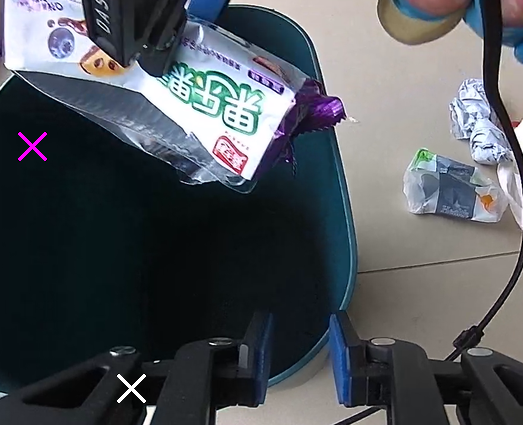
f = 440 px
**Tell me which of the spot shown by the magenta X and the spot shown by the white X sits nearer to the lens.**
The spot shown by the white X

